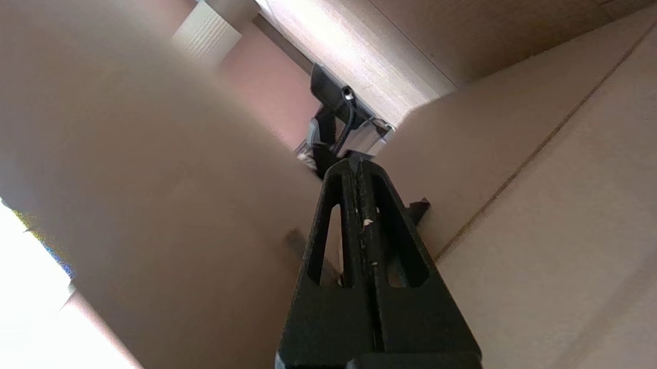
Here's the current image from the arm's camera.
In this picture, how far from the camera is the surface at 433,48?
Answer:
30.6 cm
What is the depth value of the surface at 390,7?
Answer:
30.1 cm
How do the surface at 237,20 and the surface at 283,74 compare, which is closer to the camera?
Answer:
The surface at 237,20
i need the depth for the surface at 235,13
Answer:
114.4 cm
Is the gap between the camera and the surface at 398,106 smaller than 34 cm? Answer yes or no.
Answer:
No
